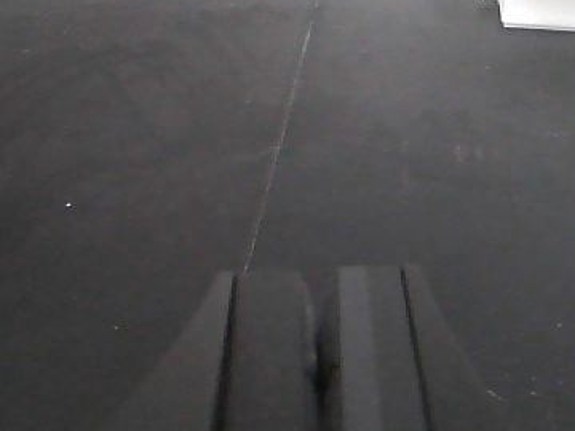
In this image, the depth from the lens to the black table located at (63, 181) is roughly 40.2 cm.
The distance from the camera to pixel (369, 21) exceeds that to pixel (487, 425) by 47.4 cm.
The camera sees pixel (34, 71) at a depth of 49.4 cm.
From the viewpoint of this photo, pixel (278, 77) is 48.7 cm away.
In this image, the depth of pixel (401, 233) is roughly 37.1 cm.
